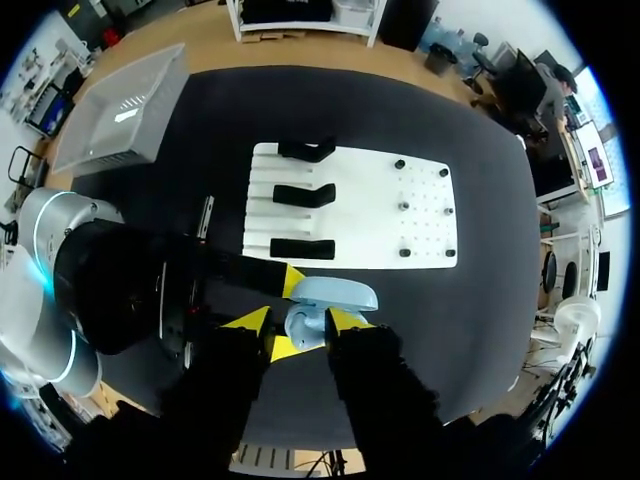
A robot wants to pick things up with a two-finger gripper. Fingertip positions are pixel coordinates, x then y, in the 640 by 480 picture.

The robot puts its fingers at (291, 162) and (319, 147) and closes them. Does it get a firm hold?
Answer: No

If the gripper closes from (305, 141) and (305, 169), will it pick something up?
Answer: Yes

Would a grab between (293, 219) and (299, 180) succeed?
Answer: Yes

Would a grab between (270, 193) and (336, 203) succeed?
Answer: Yes

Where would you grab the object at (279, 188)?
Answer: [[303, 182], [303, 217]]

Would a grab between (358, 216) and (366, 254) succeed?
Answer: No

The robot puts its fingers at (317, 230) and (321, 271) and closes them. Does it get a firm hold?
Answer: Yes

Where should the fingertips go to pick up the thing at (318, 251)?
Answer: [[300, 268], [302, 231]]

